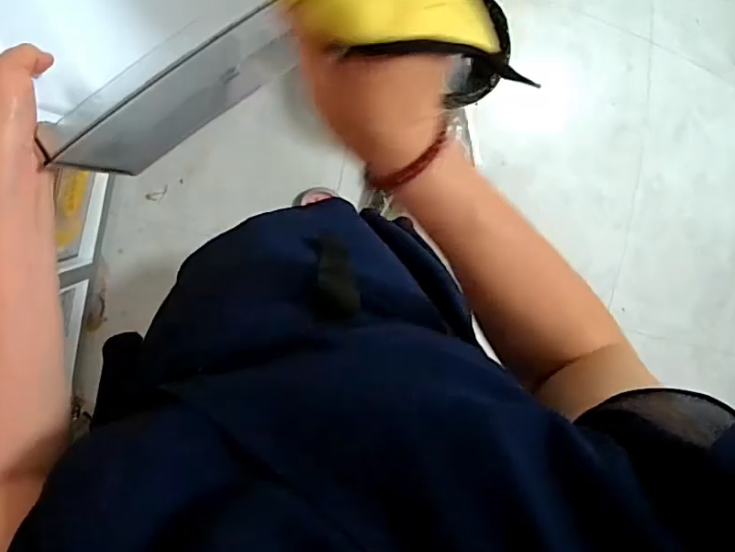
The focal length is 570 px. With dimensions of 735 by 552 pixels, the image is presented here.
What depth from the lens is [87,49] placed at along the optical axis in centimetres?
47.9

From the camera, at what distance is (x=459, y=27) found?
1.006 feet

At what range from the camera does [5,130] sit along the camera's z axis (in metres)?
0.273

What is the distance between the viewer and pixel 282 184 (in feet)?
5.159

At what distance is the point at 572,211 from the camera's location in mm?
1483

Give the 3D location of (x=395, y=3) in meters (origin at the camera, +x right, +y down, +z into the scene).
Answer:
(0.020, -0.137, 0.267)

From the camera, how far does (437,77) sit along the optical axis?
31.5 cm

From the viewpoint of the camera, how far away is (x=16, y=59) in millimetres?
285

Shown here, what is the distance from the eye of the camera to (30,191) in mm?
293

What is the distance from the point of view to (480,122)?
4.512 ft
